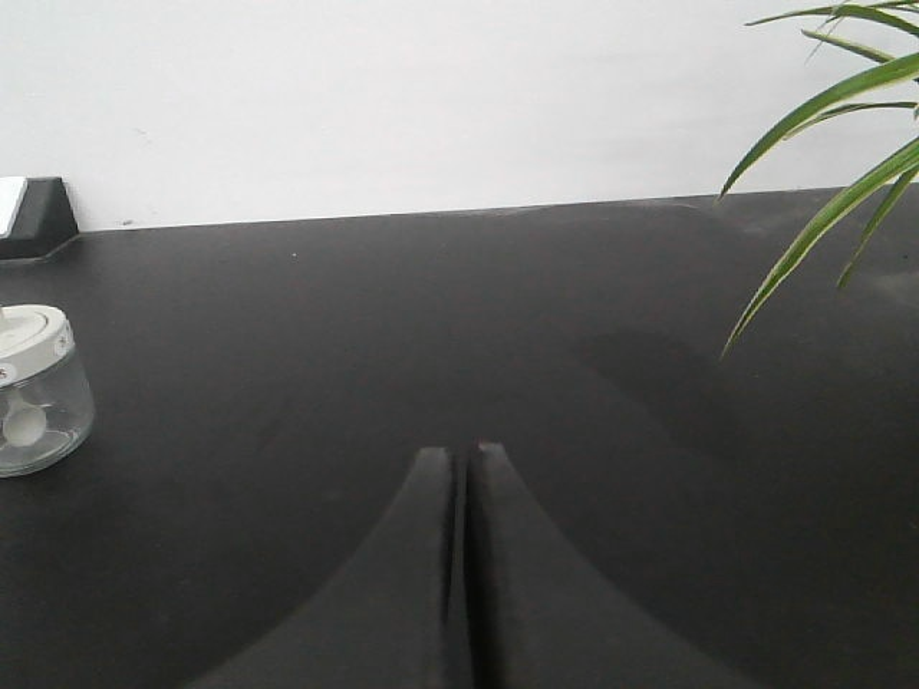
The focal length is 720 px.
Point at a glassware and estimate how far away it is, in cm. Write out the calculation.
Location: (36, 389)
Edges: (47, 306), (47, 467)
Size in pixels = 467 − 306 = 161 px
Real size ≈ 9.4 cm
Distance from the camera = focal length × real size / size in pixels = 720 × 9.4 / 161 = 42.0 cm
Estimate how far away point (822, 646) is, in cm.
28.2
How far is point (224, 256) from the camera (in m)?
0.671
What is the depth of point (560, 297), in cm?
56.8
